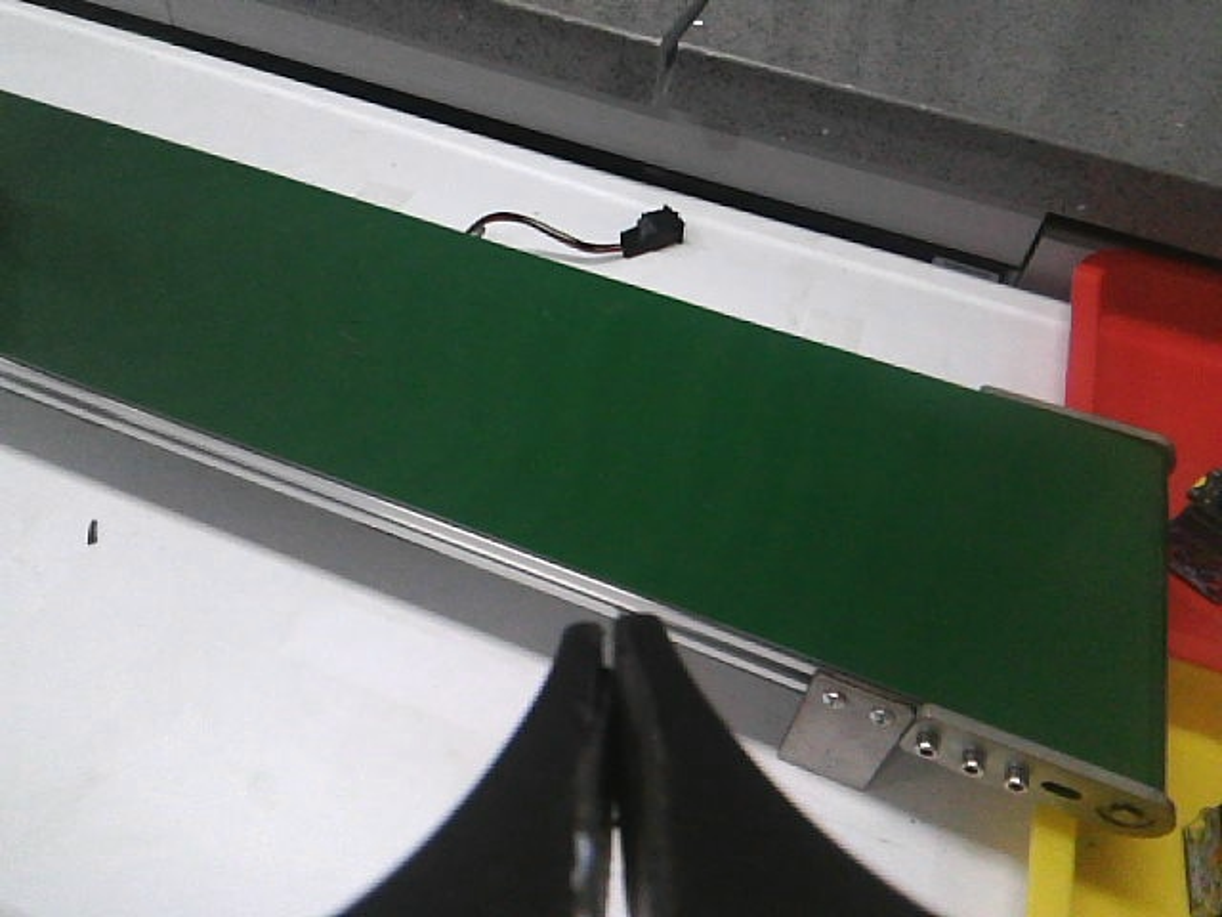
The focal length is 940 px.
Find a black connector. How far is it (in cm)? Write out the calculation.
Pixel: (659, 228)
Endpoints: (620, 240), (683, 221)
Size in the image = sqrt((683 - 620)^2 + (240 - 221)^2) = 66 px
Real size ≈ 4.0 cm
Distance = focal length * real size / size in the image = 940 * 4.0 / 66 = 57.0 cm
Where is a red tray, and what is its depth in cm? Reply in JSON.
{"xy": [1148, 314], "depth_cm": 52.1}
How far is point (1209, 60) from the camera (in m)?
0.54
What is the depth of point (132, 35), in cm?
66.4
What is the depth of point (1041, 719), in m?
0.30
